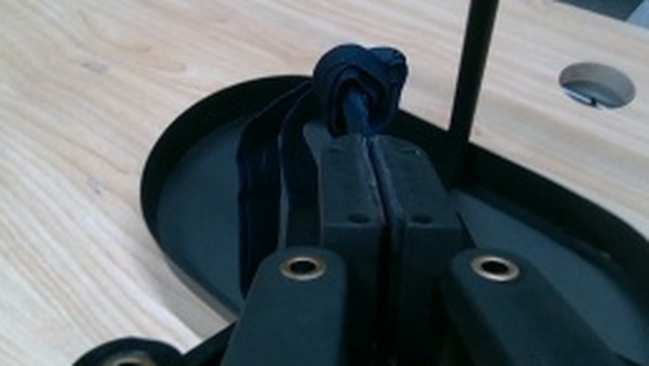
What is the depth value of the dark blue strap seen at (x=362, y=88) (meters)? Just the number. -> 0.134
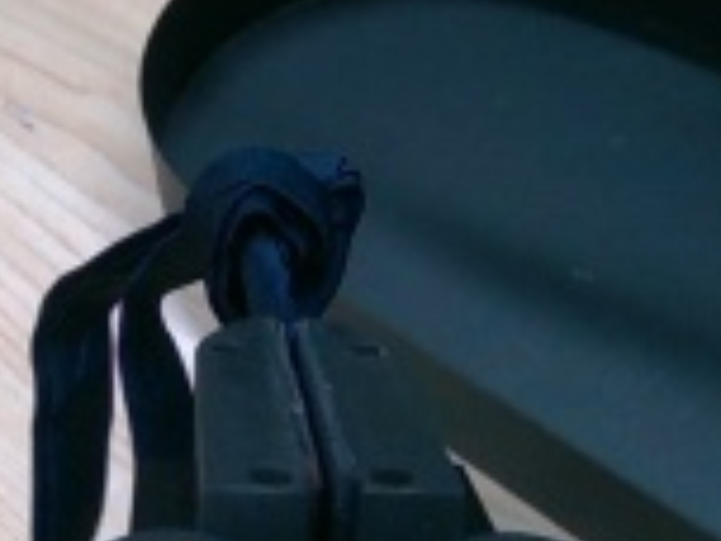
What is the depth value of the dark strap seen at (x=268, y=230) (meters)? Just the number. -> 0.137
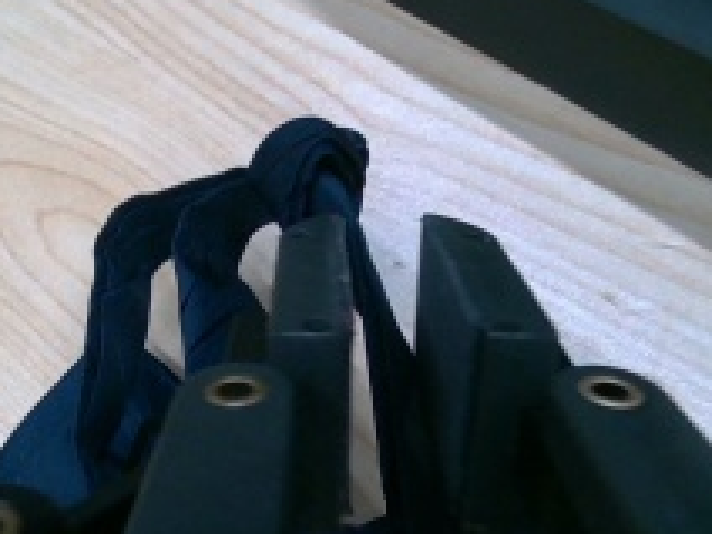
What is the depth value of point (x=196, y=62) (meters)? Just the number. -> 0.179
